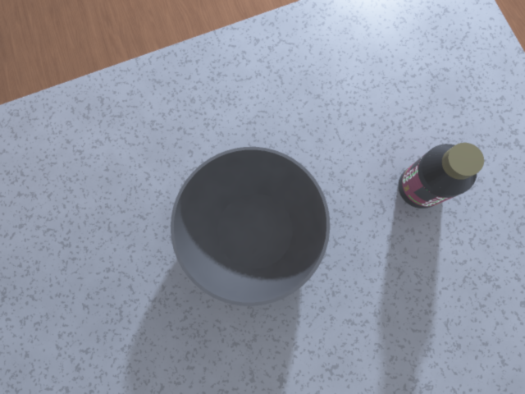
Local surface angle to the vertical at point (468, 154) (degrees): 90
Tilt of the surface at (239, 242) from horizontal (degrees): 0
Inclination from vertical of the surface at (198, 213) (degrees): 32
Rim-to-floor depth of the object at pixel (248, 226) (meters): 0.067
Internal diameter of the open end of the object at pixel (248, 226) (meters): 0.148
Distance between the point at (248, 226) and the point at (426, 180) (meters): 0.194
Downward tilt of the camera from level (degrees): 78
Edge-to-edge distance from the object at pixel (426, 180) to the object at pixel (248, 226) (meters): 0.095
